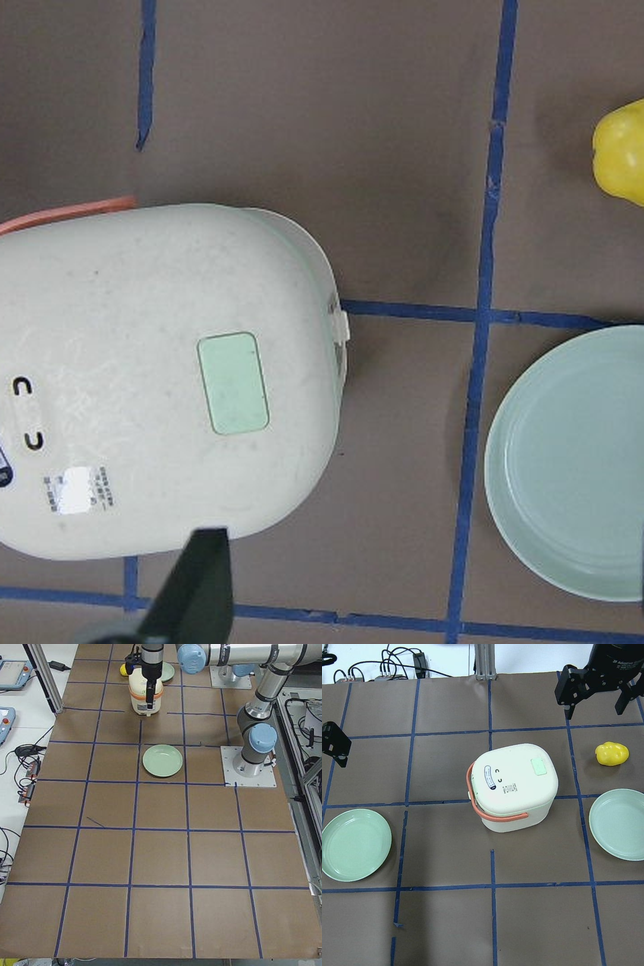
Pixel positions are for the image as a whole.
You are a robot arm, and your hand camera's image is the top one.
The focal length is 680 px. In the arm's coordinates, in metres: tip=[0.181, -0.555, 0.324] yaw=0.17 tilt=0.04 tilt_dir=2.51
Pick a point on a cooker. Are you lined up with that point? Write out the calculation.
Cooker: pixel (131, 381)
Spot straight below the gripper: (413, 343)
Gap right in the image ≈ -0.128 m
Gap up in the image ≈ 0.013 m (measured parallel to the ground, though from here the point appears below the landing spot)
Image right, in the arm's axes = (cos(yaw), sin(yaw)) = (cos(0.17), sin(0.17)) = (0.986, 0.169)
Image up, in the arm's axes = (-sin(yaw), cos(yaw)) = (-0.169, 0.986)
Move = gap right × image right + gap up × image up = -0.128 × (0.986, 0.169) + 0.013 × (-0.169, 0.986) = (-0.128, -0.009) m
Target = tip + move = (0.181, -0.555) + (-0.128, -0.009) = (0.053, -0.564) m
Distance to move = √((-0.128)² + (-0.009)²) = 0.128 m
Lined up (within 0.02 m)? 0.128 ≥ 0.02, so no
